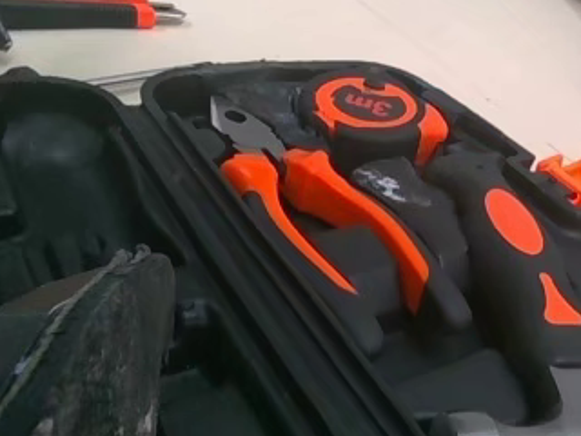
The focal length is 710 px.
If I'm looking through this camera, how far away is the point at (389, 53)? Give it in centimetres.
46.0 cm
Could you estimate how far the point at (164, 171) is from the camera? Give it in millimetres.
241 mm
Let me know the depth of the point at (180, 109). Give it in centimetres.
30.5 cm
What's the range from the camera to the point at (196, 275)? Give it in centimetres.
21.0 cm
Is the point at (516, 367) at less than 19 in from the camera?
Yes
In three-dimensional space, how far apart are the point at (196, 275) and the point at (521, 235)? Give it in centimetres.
11.5 cm
